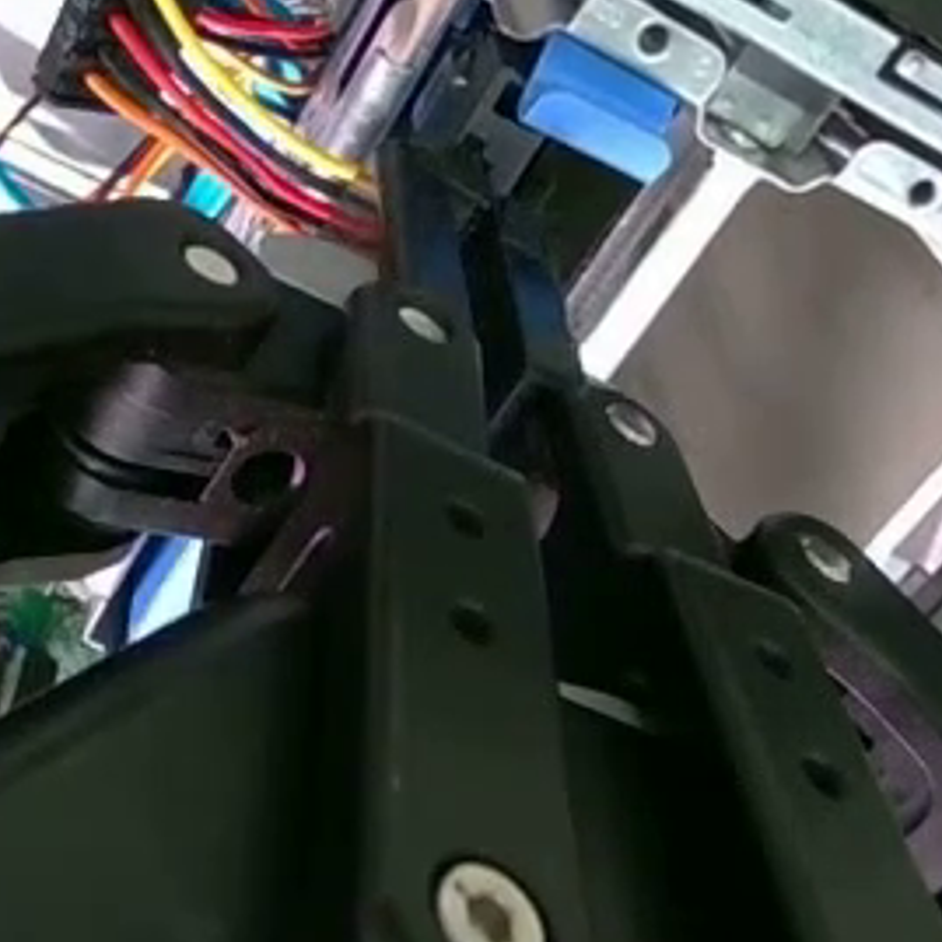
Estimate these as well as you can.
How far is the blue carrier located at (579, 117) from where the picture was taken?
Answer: 14.7cm
